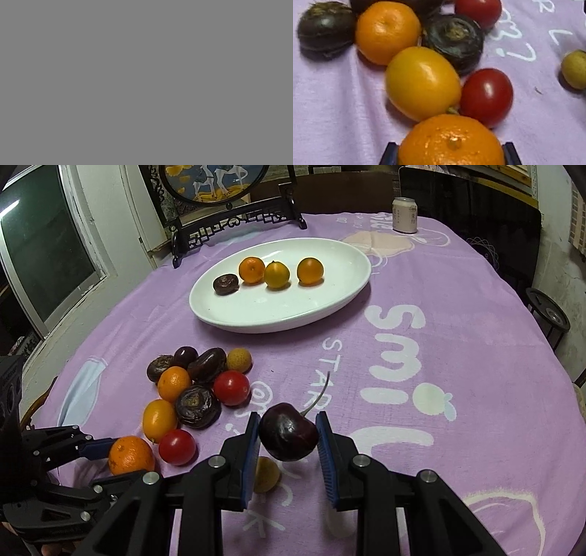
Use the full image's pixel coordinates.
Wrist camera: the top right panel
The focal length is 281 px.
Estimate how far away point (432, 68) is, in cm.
13.3
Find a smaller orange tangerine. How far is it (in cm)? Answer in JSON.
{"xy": [387, 33], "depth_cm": 14.8}
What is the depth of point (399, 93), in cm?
13.2
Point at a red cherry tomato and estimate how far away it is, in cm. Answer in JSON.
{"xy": [486, 97], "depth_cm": 13.6}
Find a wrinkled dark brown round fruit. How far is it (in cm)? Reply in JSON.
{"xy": [452, 36], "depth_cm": 16.3}
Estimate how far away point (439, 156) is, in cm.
9.9
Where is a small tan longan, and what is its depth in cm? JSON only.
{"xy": [577, 69], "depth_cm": 16.8}
